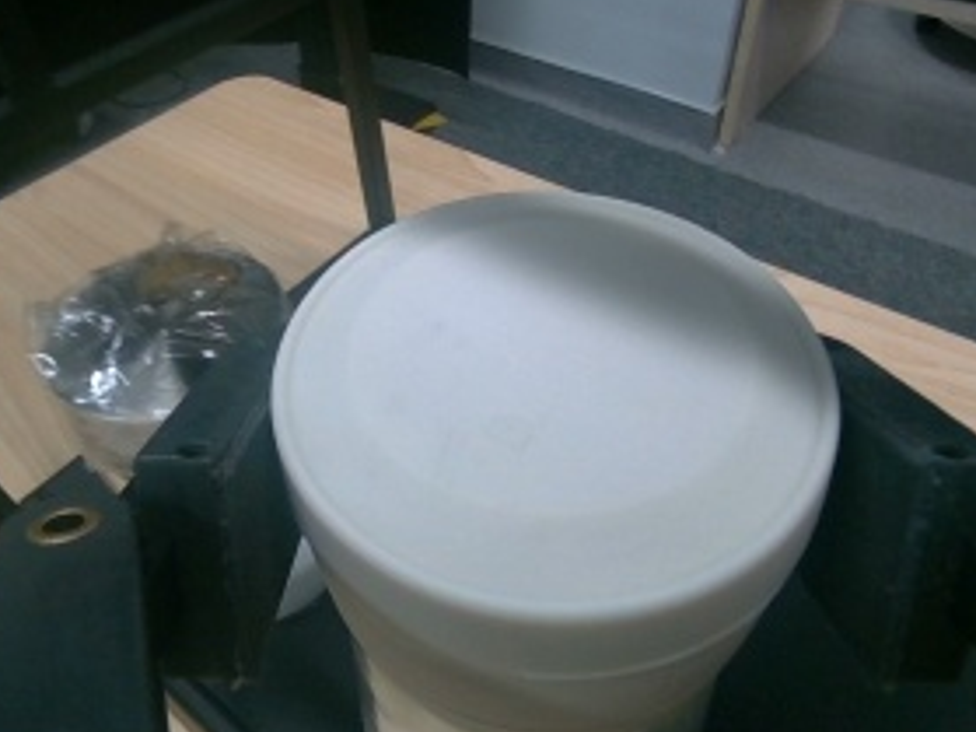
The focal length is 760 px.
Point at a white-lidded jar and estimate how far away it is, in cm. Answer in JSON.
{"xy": [554, 387], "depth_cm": 7.4}
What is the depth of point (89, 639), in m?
0.06
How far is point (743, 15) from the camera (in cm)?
139.6
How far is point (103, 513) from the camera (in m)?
0.07
